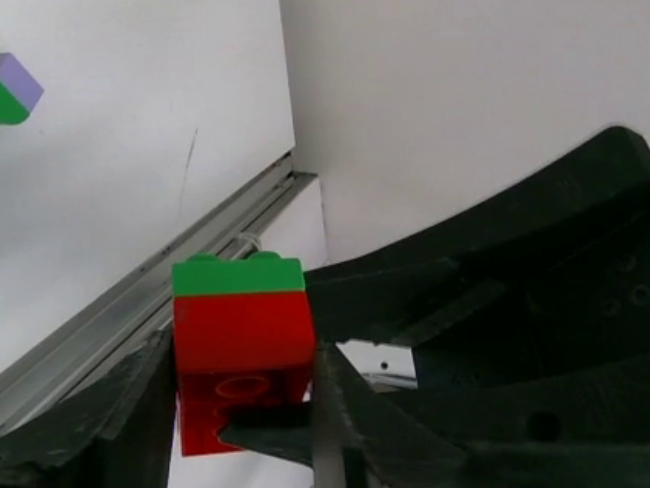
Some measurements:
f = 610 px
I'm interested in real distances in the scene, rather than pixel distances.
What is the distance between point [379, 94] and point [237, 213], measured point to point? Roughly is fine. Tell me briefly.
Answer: The distance of point [379, 94] from point [237, 213] is about 0.24 m.
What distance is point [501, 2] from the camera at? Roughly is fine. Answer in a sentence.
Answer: Seen from the camera, point [501, 2] lies at a depth of 0.68 m.
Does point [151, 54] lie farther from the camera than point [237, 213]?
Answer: no
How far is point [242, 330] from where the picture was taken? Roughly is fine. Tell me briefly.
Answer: Point [242, 330] lies at roughly 0.14 m from the camera.
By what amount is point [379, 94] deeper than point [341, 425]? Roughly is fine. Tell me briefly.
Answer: The extra depth of point [379, 94] over point [341, 425] is 0.68 m.
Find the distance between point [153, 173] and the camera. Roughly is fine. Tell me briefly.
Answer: Point [153, 173] is at a depth of 0.52 m.
